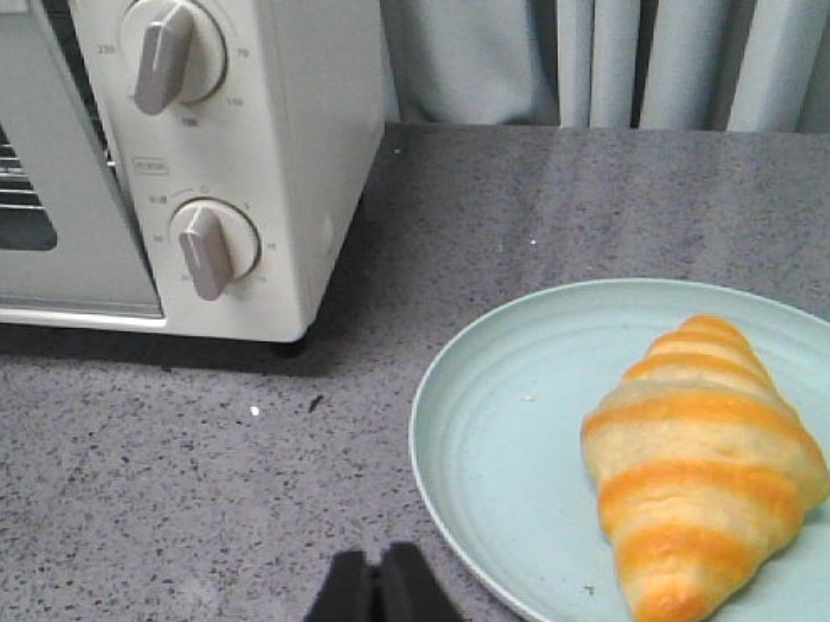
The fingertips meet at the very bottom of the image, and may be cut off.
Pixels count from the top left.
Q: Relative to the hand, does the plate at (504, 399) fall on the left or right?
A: right
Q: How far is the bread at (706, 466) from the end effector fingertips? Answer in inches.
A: 7.4 inches
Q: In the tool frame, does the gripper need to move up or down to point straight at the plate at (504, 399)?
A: down
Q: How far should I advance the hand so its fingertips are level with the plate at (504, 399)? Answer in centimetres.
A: 23.5 centimetres
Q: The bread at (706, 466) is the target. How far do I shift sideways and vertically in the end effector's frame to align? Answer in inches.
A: right by 4.3 inches and down by 2.0 inches
